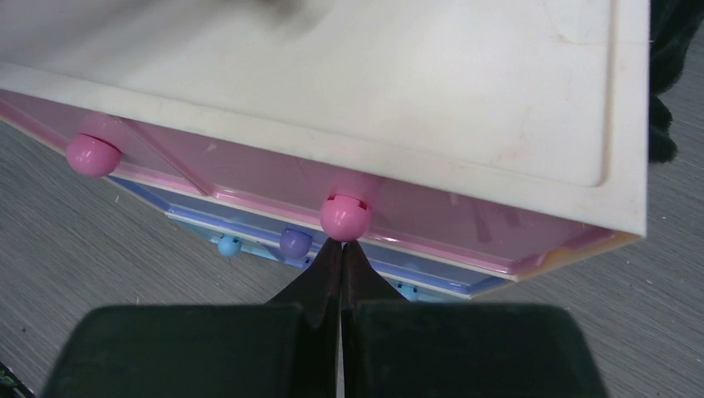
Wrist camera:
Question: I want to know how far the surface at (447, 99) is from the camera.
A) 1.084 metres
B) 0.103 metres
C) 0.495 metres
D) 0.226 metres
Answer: B

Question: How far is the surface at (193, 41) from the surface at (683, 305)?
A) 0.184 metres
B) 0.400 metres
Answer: B

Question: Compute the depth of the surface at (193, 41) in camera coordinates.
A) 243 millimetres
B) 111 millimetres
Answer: B

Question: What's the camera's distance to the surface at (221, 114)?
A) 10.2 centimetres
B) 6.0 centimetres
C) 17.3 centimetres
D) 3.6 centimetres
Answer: A

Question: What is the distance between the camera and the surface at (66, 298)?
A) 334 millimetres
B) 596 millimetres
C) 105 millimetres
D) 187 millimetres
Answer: A

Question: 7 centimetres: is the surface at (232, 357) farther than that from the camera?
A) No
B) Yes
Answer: A

